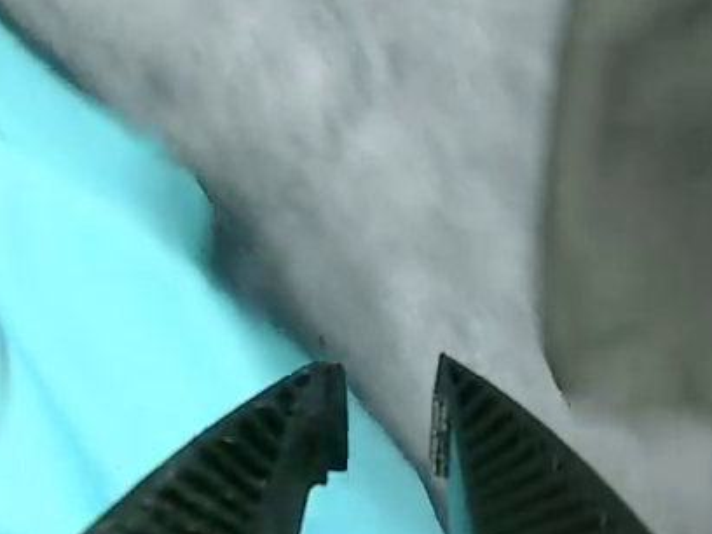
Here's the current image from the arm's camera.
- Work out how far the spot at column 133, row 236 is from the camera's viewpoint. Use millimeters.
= 200
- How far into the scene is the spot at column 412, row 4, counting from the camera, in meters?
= 0.212
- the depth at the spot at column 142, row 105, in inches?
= 8.6
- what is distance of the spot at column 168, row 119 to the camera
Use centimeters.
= 21.9
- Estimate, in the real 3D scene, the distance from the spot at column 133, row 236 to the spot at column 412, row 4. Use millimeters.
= 95
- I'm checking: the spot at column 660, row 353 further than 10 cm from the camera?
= Yes
